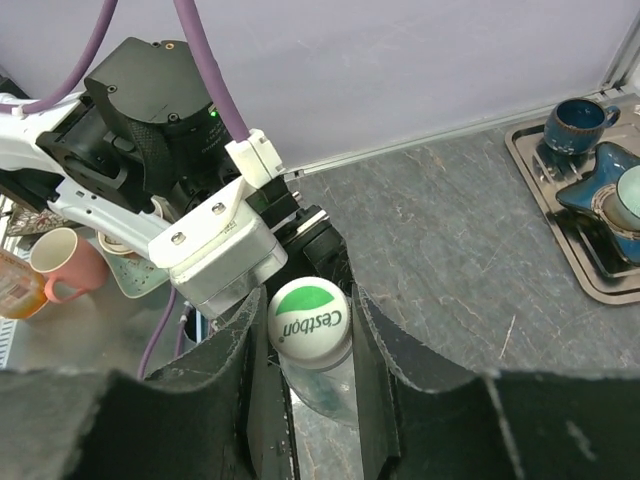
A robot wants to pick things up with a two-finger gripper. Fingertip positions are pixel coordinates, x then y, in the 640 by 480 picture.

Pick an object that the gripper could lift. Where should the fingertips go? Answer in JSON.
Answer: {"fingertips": [[142, 347], [175, 339]]}

